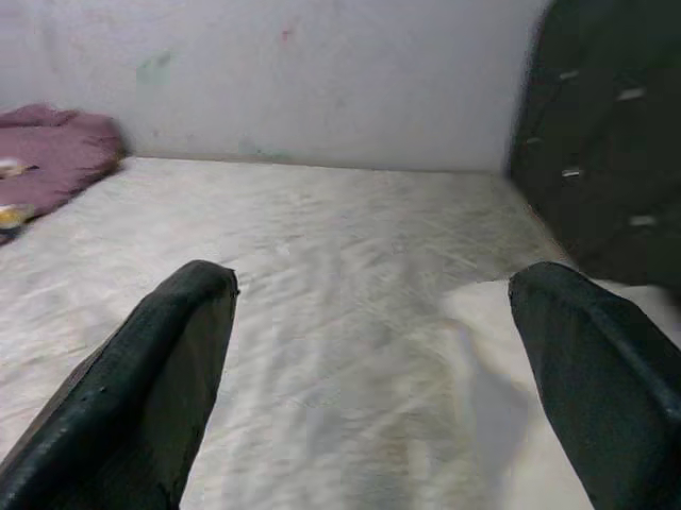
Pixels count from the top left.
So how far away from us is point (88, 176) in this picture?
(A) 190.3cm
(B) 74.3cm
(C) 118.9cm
(C) 118.9cm
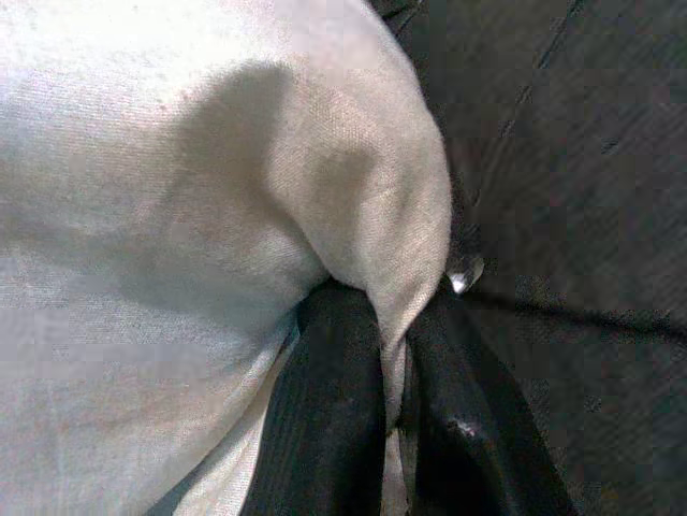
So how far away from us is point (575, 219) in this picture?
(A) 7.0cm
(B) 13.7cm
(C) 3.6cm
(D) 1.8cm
(B) 13.7cm
